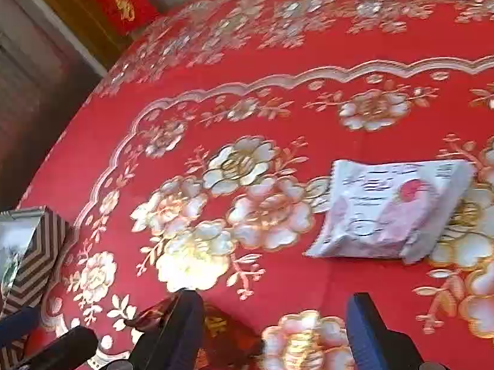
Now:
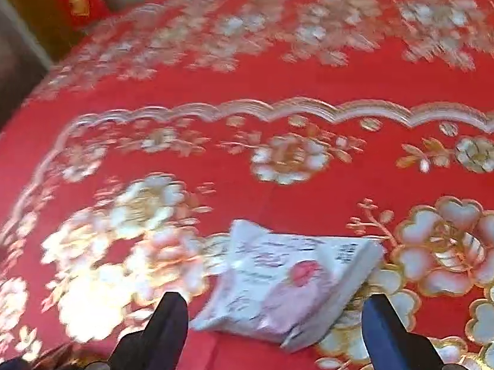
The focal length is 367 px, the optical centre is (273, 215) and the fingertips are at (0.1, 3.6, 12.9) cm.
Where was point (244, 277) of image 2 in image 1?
[356, 201]
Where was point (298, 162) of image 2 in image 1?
[382, 111]
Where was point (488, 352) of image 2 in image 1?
out of view
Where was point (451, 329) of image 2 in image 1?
out of view
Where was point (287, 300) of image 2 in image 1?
[400, 214]
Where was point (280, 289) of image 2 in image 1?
[392, 206]
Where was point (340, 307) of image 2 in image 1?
[445, 220]
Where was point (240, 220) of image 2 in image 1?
[341, 160]
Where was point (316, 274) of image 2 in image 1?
[423, 188]
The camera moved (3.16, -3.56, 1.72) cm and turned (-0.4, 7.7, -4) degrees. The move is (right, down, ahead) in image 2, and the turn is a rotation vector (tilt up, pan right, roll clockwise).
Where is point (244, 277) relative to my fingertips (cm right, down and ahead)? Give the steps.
In image 1: (356, 201)
Lens distortion: small
Corrected for the turn = (356, 201) rotated by (0.4, -7.7, 4) degrees = (306, 203)
Shift in y = 203 - 277 = -74 px
Pixels from centre = 203 - 215 = -12 px
Depth = (focal length × move down - pixels from centre × move ahead) / shift = (367 × (-3.56) - (-12) × 1.72) / (-74) = (-1306.52 - (-20.64)) / (-74) = -1285.88 / (-74) = 17.4 cm
Right of the camera = (x - centre x) × depth / focal length = (244 - 273) × 17.4 / 367 = -1.4 cm
Down from the camera = (y - centre y) × depth / focal length = (277 - 215) × 17.4 / 367 = 2.9 cm
Offset = (right, down, depth) - fingertips = (-1.4, 2.9, 17.4) - (0.1, 3.6, 12.9) = (-1.5, -0.7, 4.5) cm
Between the fingers? no
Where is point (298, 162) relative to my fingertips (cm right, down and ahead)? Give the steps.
In image 1: (382, 111)
Lens distortion: too large to triangulate
Depth ≈ 22.7 cm
Right of the camera = (x - centre x) × depth / focal length = (298 - 273) × 22.7 / 367 = 1.5 cm
Down from the camera = (y - centre y) × depth / focal length = (162 - 215) × 22.7 / 367 = -3.3 cm
Offset = (right, down, depth) - fingertips = (1.5, -3.3, 22.7) - (0.1, 3.6, 12.9) = (1.4, -6.9, 9.8) cm
Between the fingers? no
